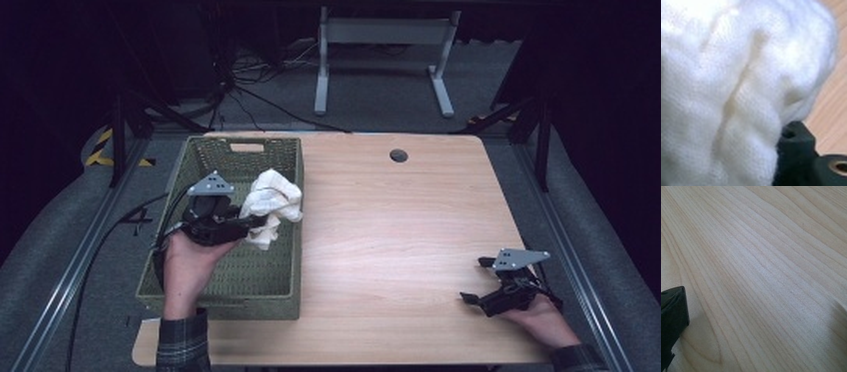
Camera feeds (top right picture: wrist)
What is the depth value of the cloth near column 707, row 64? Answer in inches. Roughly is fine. Around 3 in
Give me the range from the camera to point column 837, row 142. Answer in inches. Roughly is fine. Around 14 in
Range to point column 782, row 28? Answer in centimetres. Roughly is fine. Around 8 cm
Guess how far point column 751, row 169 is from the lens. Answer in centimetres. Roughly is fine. Around 8 cm
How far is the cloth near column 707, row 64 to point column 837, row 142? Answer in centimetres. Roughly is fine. Around 29 cm
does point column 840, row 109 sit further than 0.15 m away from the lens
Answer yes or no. Yes
